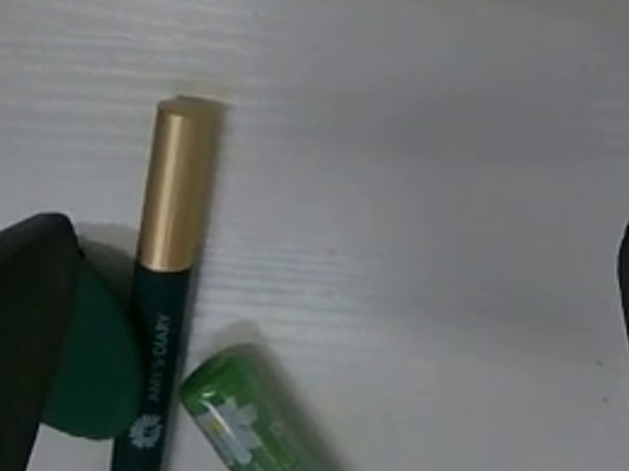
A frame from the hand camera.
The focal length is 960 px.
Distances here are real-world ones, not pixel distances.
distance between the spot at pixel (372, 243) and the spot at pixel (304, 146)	0.03 metres
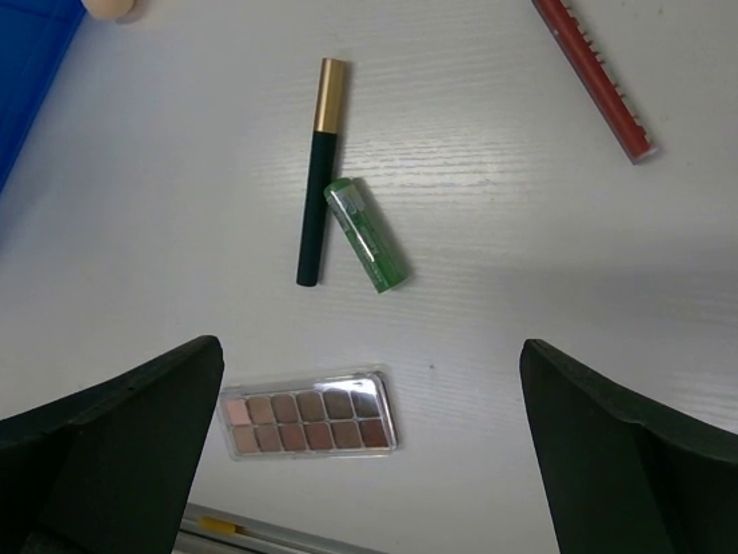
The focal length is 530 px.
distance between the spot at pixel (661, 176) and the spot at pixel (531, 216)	0.06 metres
